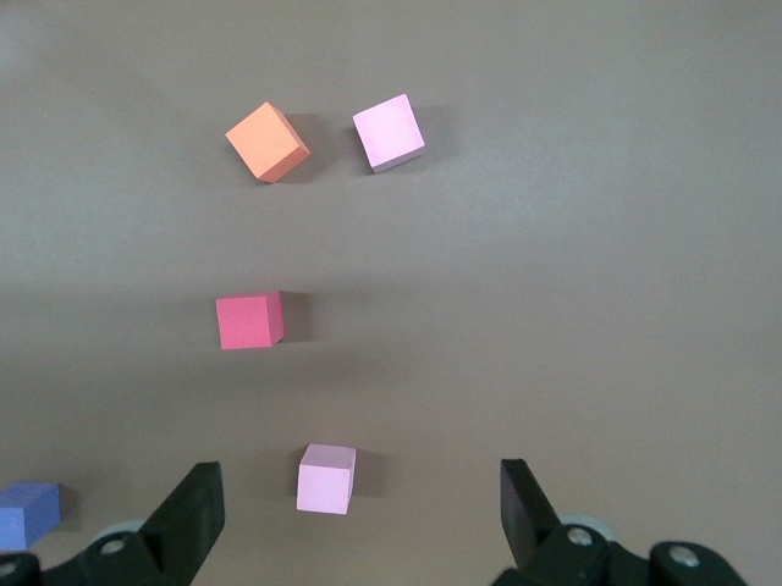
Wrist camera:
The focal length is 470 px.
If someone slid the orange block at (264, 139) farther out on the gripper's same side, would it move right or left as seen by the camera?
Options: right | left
left
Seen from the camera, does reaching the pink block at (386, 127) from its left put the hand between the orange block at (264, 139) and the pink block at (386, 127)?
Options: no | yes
yes
